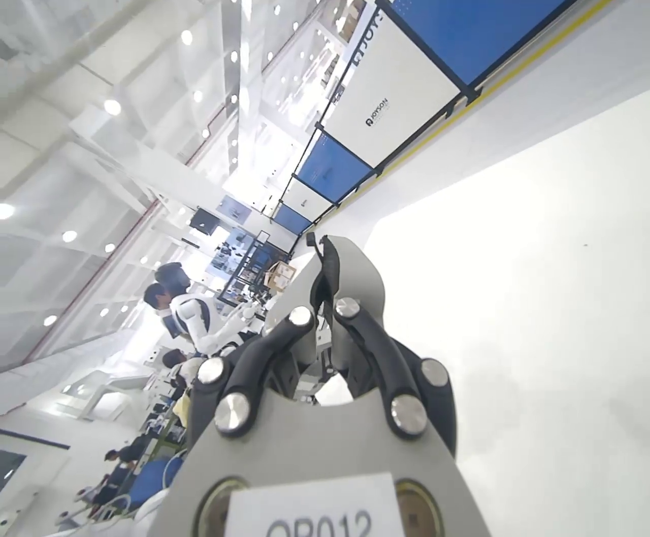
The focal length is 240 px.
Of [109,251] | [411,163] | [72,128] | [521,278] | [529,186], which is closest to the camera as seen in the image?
[521,278]

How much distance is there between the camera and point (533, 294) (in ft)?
0.930

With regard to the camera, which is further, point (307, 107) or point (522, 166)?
point (307, 107)

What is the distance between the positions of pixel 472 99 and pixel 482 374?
2624mm

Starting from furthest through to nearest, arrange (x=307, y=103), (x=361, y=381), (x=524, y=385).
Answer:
(x=307, y=103), (x=524, y=385), (x=361, y=381)

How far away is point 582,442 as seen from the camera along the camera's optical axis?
0.192 meters

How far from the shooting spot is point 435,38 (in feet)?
6.033

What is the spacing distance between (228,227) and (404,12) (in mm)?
4169

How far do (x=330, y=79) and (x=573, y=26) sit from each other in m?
5.006

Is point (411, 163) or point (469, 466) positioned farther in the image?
point (411, 163)

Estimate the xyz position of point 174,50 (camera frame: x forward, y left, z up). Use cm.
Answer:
(403.4, 279.5, 366.3)

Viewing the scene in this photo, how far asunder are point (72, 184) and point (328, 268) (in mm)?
5697

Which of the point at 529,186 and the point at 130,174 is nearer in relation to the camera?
the point at 529,186

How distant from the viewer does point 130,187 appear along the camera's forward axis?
176.49 inches

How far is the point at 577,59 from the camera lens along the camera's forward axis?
1262 millimetres

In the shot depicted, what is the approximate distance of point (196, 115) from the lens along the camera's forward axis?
192.67 inches

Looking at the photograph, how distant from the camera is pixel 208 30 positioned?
4321mm

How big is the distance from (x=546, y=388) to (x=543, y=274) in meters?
0.132

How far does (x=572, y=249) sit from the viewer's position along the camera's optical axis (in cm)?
27.3

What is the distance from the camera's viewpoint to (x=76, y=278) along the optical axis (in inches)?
175.20

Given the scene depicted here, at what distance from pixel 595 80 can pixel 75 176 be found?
6.073 meters

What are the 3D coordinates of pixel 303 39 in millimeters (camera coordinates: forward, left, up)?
(5426, 631, 5119)

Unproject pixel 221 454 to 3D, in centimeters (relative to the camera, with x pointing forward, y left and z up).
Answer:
(5.1, 2.5, -4.5)
